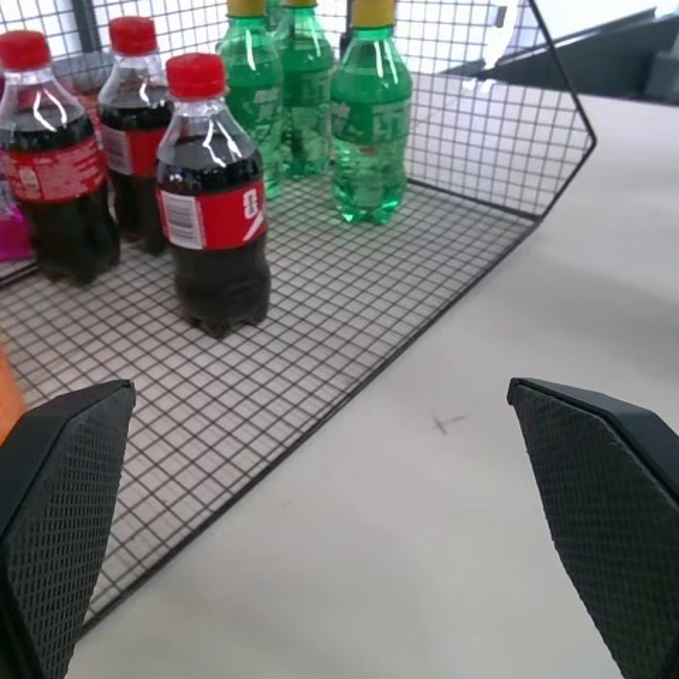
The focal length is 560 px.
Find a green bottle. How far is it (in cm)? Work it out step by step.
Position in the image: (374, 84)
Opposite edges: (333, 109), (410, 113)
Apparent size = √((410 - 333)² + (113 - 109)²) = 77 px
Real size ≈ 5.4 cm
Distance = focal length × real size / apparent size = 560 × 5.4 / 77 = 39.3 cm
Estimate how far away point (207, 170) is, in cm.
27.8
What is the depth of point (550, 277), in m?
0.38
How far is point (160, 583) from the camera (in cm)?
22.3
